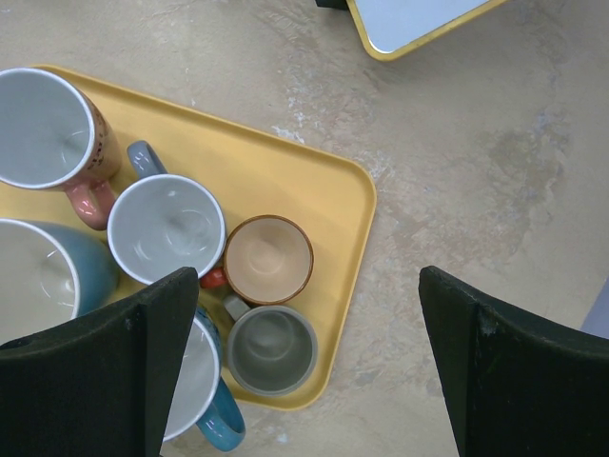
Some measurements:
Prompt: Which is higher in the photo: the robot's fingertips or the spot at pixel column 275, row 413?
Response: In the photo, the robot's fingertips appear higher than the spot at pixel column 275, row 413.

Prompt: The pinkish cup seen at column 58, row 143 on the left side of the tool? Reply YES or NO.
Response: YES

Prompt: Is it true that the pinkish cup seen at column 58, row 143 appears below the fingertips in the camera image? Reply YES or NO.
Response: NO.

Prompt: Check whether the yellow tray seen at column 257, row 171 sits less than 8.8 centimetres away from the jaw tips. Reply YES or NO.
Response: NO

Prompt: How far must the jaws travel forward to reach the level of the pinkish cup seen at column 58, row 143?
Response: The pinkish cup seen at column 58, row 143: 14.3 centimetres.

